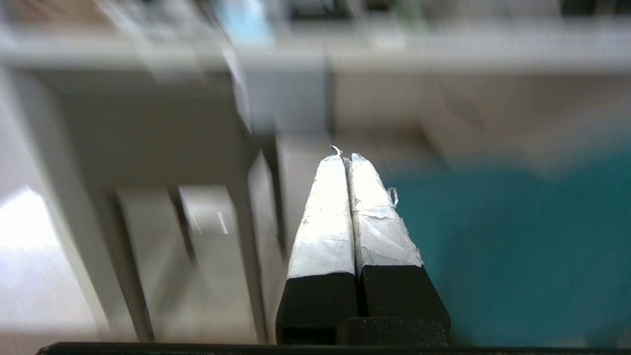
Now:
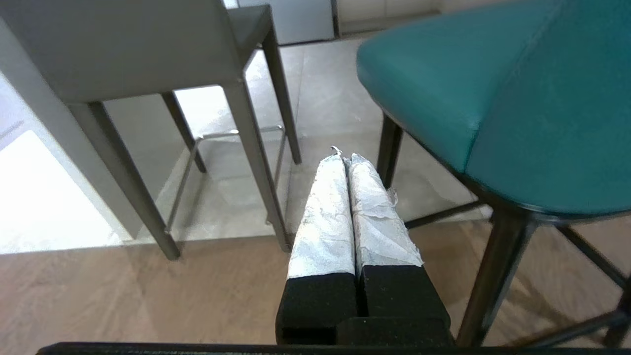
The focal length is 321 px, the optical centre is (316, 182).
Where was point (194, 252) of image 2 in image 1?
[169, 339]
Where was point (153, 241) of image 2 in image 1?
[128, 324]
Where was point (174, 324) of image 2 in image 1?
out of view
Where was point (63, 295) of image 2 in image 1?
out of view
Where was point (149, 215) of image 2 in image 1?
[133, 295]
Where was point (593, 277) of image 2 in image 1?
out of view
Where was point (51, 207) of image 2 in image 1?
[27, 274]
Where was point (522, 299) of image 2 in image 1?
out of view
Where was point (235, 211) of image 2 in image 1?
[216, 299]
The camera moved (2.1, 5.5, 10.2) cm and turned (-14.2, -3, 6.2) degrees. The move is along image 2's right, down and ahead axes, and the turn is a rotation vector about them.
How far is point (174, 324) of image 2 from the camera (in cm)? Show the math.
Match in image 1: out of view, so can't triangulate
Estimated depth ≈ 83.6 cm
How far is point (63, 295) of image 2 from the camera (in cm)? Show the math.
Match in image 1: out of view, so can't triangulate
Estimated depth ≈ 94.2 cm
